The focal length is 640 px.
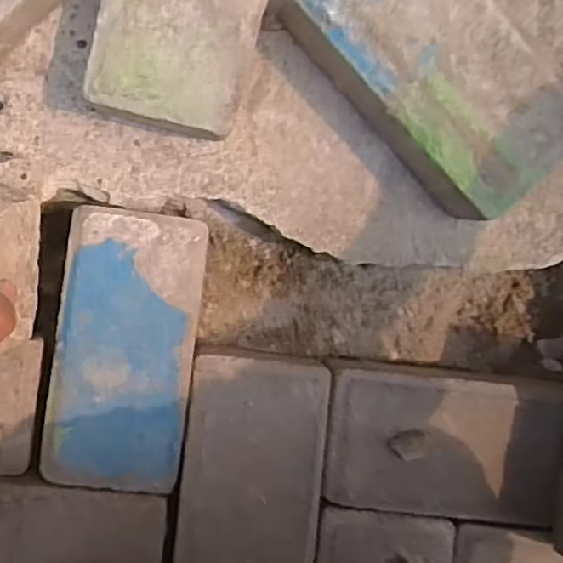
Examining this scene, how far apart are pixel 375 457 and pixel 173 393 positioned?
16.2 cm

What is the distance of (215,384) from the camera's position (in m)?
0.483

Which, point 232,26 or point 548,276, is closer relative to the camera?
point 232,26

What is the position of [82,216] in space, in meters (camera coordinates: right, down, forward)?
(-0.151, -0.049, 0.468)

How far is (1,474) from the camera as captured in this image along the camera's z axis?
0.474 meters

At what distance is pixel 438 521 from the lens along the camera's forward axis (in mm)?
526

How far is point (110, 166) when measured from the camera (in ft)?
1.531

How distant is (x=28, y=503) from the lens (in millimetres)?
466

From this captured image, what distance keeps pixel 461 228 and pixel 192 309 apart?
217mm

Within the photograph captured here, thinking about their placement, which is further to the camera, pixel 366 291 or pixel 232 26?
pixel 366 291

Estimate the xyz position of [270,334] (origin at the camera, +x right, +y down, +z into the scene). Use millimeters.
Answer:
(-11, 43, 538)

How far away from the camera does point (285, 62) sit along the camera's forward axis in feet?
1.547

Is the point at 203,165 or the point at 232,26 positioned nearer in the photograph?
the point at 232,26

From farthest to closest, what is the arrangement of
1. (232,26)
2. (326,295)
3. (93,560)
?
(326,295)
(93,560)
(232,26)

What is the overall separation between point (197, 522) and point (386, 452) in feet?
0.497

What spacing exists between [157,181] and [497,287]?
0.295 m

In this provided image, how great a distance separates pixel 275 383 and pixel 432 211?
0.180 m

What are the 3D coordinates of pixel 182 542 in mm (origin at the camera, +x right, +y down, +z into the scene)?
(-76, 195, 491)

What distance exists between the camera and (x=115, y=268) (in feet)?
1.543

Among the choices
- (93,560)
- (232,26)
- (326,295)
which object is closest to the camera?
(232,26)

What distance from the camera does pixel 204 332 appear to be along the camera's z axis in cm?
53.8

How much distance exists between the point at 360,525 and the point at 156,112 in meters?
0.340

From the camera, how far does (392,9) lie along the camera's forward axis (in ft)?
1.367
